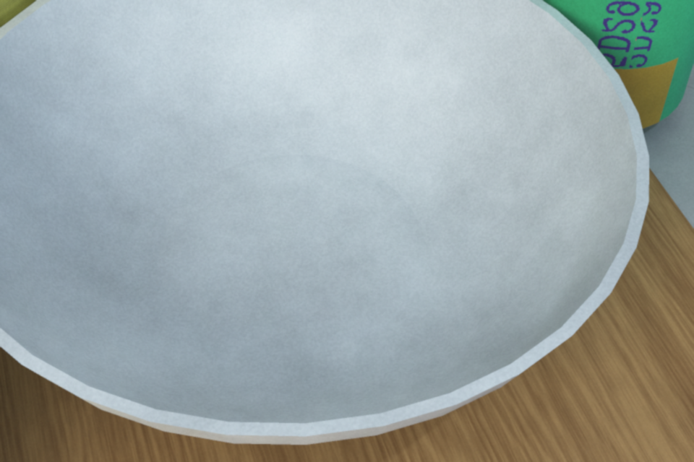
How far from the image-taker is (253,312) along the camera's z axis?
0.295m

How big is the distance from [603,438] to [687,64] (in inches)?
4.91

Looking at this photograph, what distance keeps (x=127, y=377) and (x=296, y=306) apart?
5.3cm

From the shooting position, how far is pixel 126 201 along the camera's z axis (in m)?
0.318

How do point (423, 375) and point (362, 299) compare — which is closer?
point (423, 375)

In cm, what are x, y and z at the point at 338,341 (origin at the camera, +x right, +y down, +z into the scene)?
(-0.2, 2.9, 28.9)

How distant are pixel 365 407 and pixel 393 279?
5.3 cm

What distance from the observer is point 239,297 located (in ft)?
0.978

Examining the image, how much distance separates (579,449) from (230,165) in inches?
5.21

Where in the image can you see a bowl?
(306, 206)

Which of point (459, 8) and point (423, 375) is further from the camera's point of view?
point (459, 8)

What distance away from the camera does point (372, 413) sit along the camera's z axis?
25.3cm

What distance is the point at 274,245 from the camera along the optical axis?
0.311 m

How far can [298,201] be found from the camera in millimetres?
322

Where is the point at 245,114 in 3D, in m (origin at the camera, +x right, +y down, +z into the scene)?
(-0.031, -0.036, 0.341)

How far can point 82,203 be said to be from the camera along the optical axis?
30.9cm

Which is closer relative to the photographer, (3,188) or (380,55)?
(3,188)

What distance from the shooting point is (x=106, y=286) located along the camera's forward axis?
0.295m
